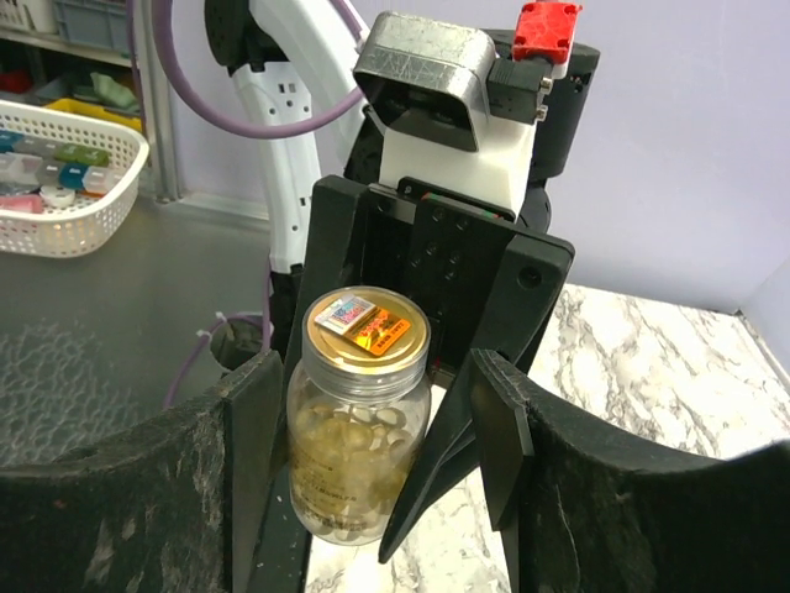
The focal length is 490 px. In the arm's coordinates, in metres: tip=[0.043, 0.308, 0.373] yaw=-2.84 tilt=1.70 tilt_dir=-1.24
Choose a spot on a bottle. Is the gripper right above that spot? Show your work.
Bottle: at (358, 408)
Where the gripper would land: (375, 358)
Error right in the picture ~ -0.003 m
Error up in the picture ~ -0.012 m
Picture right, in the arm's axes = (cos(yaw), sin(yaw)) = (cos(-2.84), sin(-2.84)) = (-0.955, -0.297)
Picture up, in the arm's axes = (-sin(yaw), cos(yaw)) = (0.297, -0.955)
Move = error right * picture right + error up * picture up = -0.003 * (-0.955, -0.297) + (-0.012) * (0.297, -0.955) = (-0.001, 0.012) m
Target = tip + move = (0.043, 0.308) + (-0.001, 0.012) = (0.042, 0.320) m
Distance to move = sqrt((-0.001)**2 + 0.012**2) = 0.012 m
Lined up (within 0.02 m)? 0.012 < 0.02, so yes
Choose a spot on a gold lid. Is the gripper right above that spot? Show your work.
Gold lid: at (407, 351)
Where the gripper would land: (375, 358)
Error right in the picture ~ 0.009 m
Error up in the picture ~ -0.002 m
Picture right, in the arm's axes = (cos(yaw), sin(yaw)) = (cos(-2.84), sin(-2.84)) = (-0.955, -0.297)
Picture up, in the arm's axes = (-sin(yaw), cos(yaw)) = (0.297, -0.955)
Move = error right * picture right + error up * picture up = 0.009 * (-0.955, -0.297) + (-0.002) * (0.297, -0.955) = (-0.009, -0.001) m
Target = tip + move = (0.043, 0.308) + (-0.009, -0.001) = (0.034, 0.307) m
Distance to move = sqrt((-0.009)**2 + (-0.001)**2) = 0.009 m
Lined up (within 0.02 m)? 0.009 < 0.02, so yes
